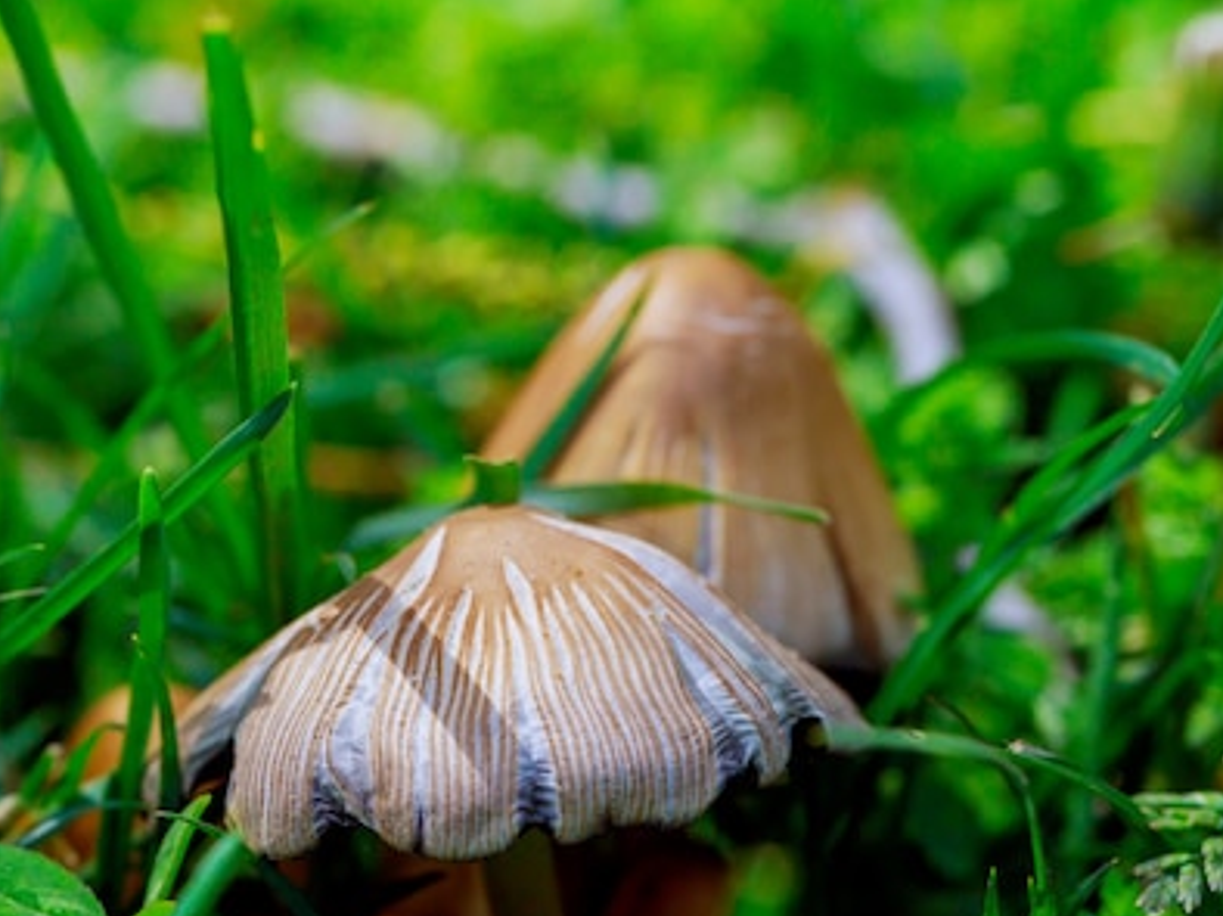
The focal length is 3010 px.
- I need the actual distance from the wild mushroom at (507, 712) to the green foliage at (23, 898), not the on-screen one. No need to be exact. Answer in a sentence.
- The estimated distance from the green foliage at (23, 898) to the wild mushroom at (507, 712) is 3 centimeters.
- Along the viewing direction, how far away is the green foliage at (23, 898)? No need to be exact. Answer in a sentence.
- In this image, the depth of the green foliage at (23, 898) is roughly 18 centimeters.
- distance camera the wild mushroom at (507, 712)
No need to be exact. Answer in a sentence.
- In this image, the depth of the wild mushroom at (507, 712) is roughly 18 centimeters.
